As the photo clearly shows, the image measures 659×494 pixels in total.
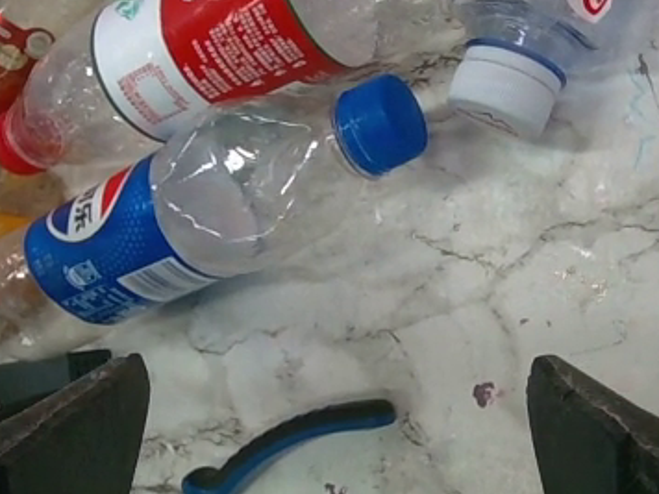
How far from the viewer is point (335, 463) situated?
289 mm

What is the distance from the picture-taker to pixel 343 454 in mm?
288

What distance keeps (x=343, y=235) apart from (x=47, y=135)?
0.480 feet

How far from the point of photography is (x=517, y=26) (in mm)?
213

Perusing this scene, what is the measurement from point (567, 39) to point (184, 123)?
146 mm

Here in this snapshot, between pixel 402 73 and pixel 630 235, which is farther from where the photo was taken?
pixel 402 73

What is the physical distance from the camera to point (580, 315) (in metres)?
0.23

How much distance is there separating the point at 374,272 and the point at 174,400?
126mm

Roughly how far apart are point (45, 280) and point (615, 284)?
0.22m

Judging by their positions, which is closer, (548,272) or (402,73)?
(548,272)

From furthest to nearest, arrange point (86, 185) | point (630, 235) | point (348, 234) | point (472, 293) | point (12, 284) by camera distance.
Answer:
point (86, 185) → point (12, 284) → point (348, 234) → point (472, 293) → point (630, 235)

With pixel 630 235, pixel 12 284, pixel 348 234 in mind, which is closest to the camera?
pixel 630 235

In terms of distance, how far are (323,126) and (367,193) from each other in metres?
0.05

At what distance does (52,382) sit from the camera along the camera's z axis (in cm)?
35.7

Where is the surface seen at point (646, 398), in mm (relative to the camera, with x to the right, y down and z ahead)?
(100, 48, 222)

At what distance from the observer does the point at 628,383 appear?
226mm

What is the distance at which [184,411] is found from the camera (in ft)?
1.11

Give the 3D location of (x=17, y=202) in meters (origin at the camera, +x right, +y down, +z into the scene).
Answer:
(-0.153, -0.022, 0.363)

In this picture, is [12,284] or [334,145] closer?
[334,145]

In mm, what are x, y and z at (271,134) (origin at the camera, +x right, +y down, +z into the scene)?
(-20, -39, 252)

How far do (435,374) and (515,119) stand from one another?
0.10 metres

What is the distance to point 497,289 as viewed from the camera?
253 mm

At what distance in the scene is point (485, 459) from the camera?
25.2 centimetres
